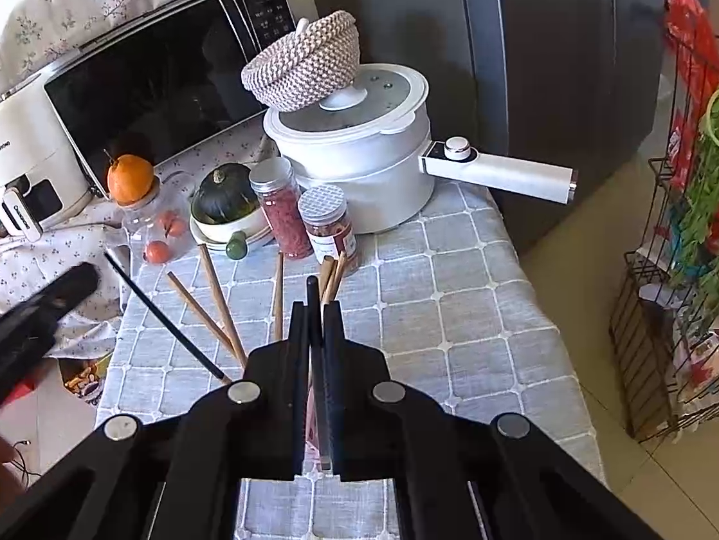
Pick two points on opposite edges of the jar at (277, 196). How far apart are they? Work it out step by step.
Actual size: about 15.5 cm
Opposite edges: (265, 159), (299, 259)
Size in pixels = sqrt((299 - 265)^2 + (259 - 159)^2) = 106 px
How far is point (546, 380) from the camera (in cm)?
34.0
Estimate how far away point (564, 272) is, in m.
0.756
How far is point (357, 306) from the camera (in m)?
0.493
